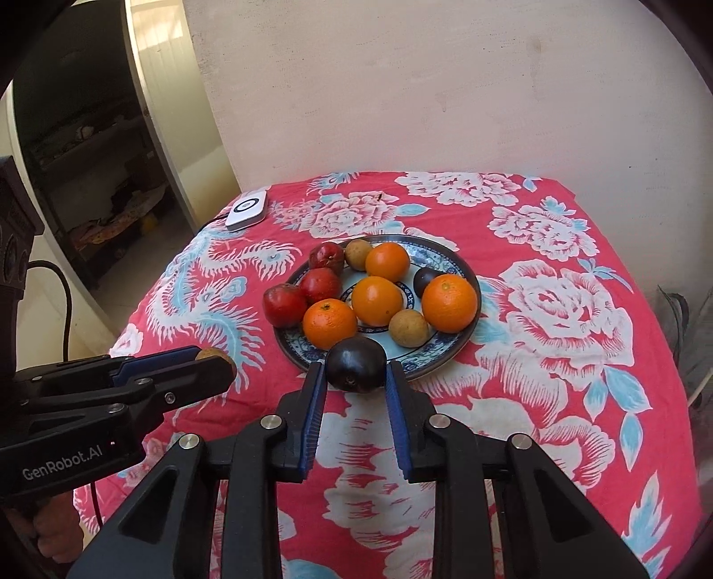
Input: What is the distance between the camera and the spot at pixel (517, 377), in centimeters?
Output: 14.0cm, roughly.
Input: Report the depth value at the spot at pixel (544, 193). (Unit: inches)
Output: The camera is 11.8in from the spot at pixel (544, 193).
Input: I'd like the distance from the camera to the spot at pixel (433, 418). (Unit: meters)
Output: Looks like 0.079m.
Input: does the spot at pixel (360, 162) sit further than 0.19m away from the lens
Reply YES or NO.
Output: YES
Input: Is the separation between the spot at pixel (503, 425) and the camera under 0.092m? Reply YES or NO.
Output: NO
